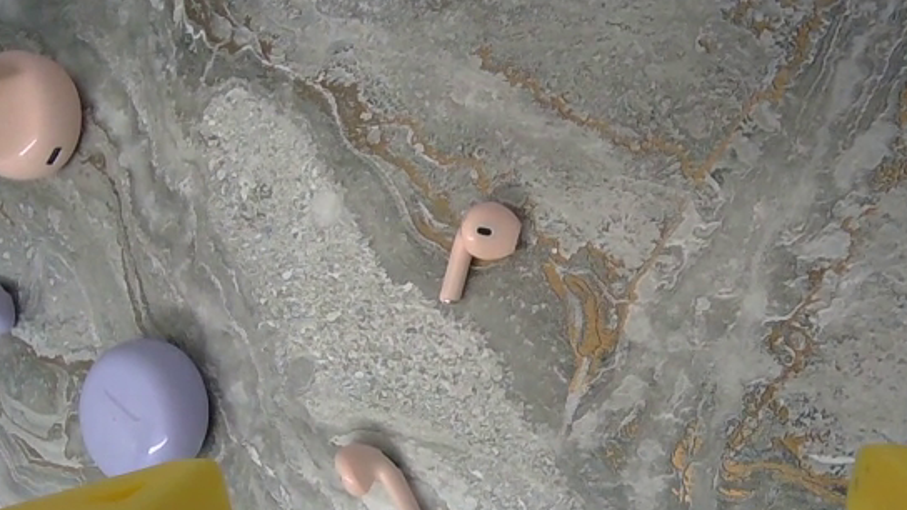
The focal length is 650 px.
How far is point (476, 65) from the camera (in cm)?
18.9
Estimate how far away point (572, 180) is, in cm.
17.7
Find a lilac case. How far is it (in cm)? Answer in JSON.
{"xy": [142, 405], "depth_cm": 21.2}
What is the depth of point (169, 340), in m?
0.23
